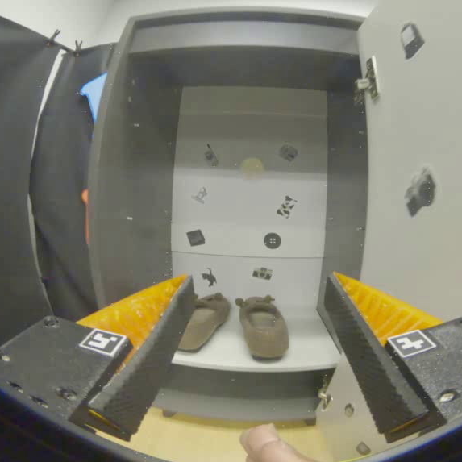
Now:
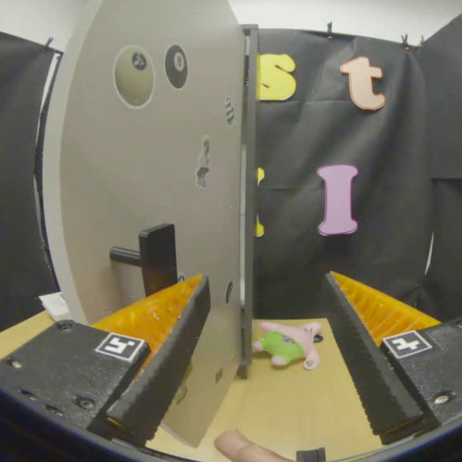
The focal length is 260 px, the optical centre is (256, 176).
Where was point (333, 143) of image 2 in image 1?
hidden
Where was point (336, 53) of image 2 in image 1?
hidden
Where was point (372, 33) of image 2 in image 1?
hidden
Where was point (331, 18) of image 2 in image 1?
hidden
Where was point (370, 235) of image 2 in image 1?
hidden
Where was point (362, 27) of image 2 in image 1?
hidden
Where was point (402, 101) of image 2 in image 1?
hidden
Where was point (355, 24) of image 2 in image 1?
hidden
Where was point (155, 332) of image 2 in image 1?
on the gripper
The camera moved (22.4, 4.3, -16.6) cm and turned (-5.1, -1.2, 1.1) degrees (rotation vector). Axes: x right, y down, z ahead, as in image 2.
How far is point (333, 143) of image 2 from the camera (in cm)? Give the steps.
In image 1: hidden, so can't triangulate
Depth: about 86.2 cm
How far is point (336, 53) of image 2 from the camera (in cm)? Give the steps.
In image 1: hidden, so can't triangulate
Depth: about 86.4 cm
